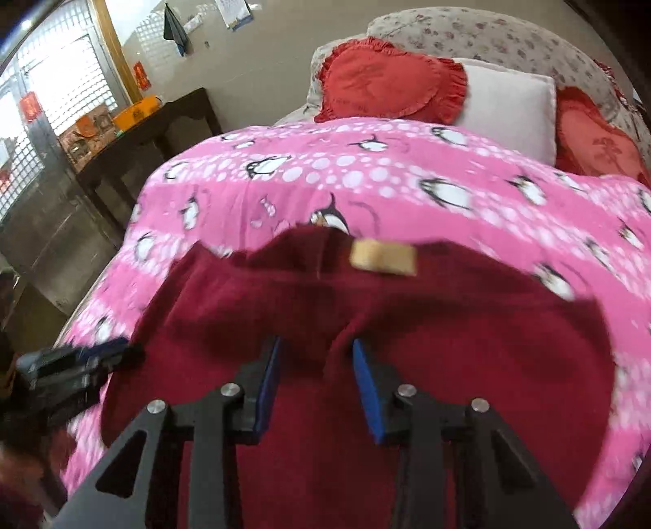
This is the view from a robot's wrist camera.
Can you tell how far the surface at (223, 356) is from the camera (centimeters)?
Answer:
15.0 centimeters
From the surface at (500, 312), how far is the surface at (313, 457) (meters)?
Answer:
0.135 meters
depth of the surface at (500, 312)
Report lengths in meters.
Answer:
0.120 meters
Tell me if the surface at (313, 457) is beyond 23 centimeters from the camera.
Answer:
no
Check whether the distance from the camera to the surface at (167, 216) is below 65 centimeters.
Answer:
yes
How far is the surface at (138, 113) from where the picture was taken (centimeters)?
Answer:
92.6 centimeters
